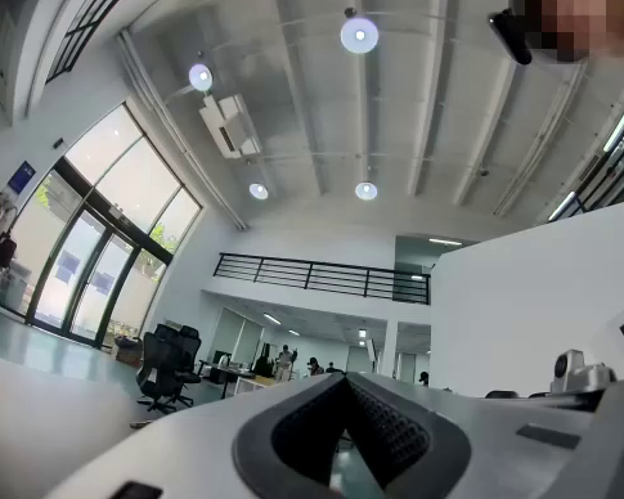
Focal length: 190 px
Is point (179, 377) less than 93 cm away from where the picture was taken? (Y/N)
N
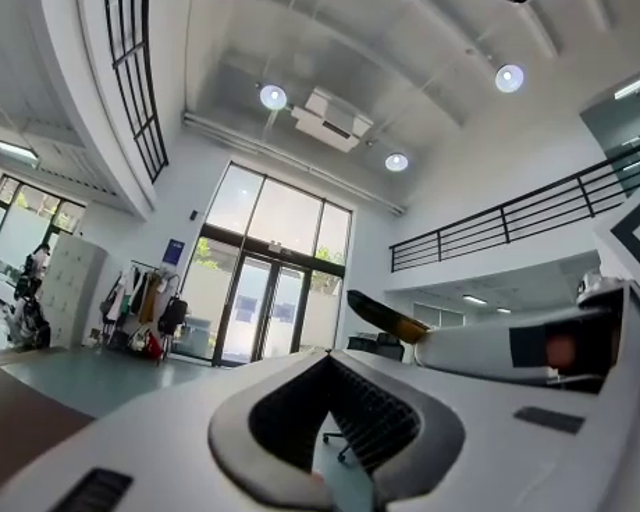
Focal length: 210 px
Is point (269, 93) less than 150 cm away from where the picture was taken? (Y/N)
N
